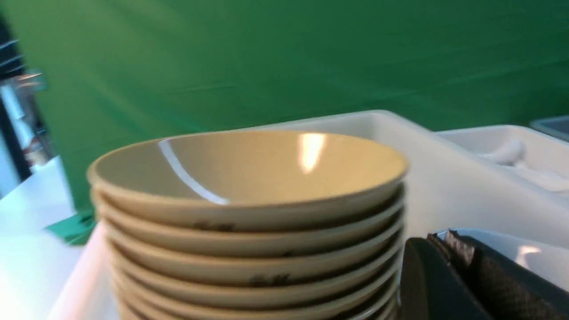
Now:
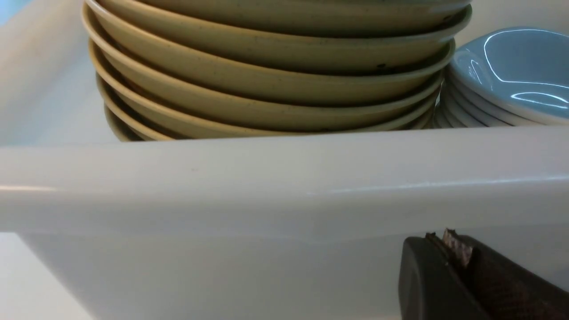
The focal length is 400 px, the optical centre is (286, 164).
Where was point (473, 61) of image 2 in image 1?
hidden
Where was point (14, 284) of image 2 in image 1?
out of view
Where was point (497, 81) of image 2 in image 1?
hidden
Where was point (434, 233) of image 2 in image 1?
on the gripper
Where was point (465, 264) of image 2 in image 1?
on the gripper
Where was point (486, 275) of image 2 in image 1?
on the gripper
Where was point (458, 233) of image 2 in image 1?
on the gripper
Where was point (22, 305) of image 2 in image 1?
out of view
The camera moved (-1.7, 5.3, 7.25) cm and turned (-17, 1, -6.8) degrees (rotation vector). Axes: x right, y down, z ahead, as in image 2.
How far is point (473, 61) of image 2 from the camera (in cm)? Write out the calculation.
Same point in image 1: hidden, so can't triangulate
Depth ≈ 23.7 cm
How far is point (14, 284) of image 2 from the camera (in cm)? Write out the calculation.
Same point in image 1: out of view, so can't triangulate
Depth ≈ 22.6 cm
